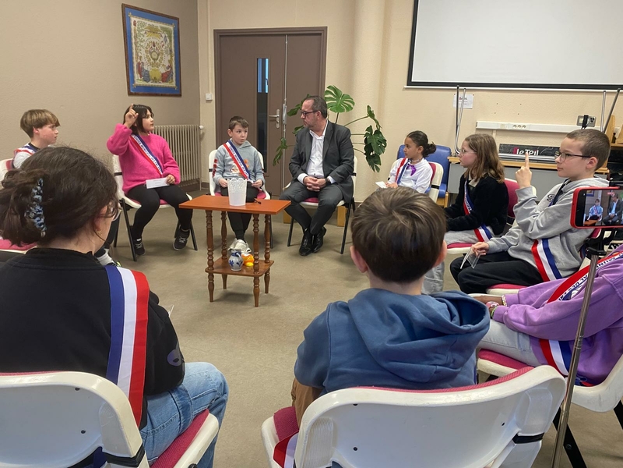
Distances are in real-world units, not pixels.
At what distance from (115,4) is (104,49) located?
0.49m

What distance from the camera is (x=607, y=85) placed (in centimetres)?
449

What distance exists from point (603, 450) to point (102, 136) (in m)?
4.77

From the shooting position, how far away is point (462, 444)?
729mm

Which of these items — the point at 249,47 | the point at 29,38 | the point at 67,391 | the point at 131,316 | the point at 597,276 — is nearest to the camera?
the point at 67,391

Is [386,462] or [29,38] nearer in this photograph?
[386,462]

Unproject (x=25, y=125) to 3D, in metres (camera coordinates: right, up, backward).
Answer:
(-1.86, 0.71, -2.93)

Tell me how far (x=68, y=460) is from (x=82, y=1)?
464 centimetres

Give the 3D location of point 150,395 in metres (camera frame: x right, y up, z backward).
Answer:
(-0.36, -0.36, -1.02)

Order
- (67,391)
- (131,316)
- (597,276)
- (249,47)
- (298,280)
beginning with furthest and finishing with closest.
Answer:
(249,47), (298,280), (597,276), (131,316), (67,391)

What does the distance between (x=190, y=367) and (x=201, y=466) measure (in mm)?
253

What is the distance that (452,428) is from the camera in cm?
70

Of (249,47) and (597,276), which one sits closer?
(597,276)

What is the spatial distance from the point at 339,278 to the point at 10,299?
2579mm

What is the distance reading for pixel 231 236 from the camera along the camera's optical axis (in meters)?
4.18

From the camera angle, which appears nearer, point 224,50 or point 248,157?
point 248,157

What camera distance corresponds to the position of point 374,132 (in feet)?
14.8

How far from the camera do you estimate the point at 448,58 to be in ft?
16.0

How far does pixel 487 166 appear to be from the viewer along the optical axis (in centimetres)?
248

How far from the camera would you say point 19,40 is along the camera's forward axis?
3.73 metres

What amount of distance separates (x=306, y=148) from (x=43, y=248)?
10.8ft

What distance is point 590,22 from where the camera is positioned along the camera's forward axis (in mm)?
4406

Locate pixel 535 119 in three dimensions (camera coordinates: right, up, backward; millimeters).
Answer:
(2368, 1207, -4773)
